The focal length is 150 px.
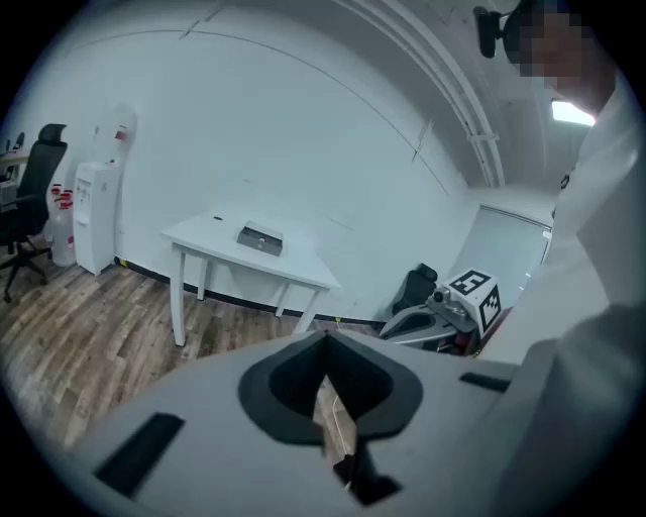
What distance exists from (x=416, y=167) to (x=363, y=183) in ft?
1.887

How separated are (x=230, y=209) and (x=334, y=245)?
785 millimetres

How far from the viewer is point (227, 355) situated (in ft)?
0.212

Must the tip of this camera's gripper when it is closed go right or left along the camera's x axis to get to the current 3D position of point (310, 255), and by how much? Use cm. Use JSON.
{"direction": "left", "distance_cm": 9.5}

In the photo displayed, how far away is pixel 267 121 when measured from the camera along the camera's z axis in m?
0.716

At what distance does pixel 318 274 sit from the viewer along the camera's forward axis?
70.1 cm

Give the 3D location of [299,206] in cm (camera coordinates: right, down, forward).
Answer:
(-16.9, -34.9, 99.3)

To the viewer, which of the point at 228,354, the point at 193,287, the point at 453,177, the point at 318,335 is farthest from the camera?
the point at 453,177

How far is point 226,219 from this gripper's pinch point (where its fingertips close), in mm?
992

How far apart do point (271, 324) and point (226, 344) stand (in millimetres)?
386

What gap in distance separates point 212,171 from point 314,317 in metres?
1.437

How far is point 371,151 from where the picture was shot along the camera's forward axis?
3.161ft

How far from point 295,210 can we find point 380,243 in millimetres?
786

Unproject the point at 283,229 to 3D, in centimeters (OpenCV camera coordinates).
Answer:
(-28.6, -19.6, 102.6)

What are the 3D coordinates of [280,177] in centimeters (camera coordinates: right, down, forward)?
(-28.1, -51.5, 88.2)

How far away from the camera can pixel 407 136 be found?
97.0cm

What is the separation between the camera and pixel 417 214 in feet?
4.295

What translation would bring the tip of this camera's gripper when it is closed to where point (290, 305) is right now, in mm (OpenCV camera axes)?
(-301, 355, 1148)

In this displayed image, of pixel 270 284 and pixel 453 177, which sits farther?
pixel 453 177

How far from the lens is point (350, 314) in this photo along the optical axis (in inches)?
61.67

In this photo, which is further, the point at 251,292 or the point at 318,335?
the point at 251,292

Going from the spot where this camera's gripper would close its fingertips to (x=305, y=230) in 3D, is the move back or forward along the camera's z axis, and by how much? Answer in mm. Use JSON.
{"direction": "forward", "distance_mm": 963}

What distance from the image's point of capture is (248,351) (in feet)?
0.236

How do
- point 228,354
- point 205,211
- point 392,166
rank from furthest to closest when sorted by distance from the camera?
point 392,166 → point 205,211 → point 228,354

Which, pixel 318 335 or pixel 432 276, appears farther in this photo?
pixel 432 276

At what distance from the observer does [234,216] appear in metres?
0.891

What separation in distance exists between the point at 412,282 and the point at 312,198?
1.382m
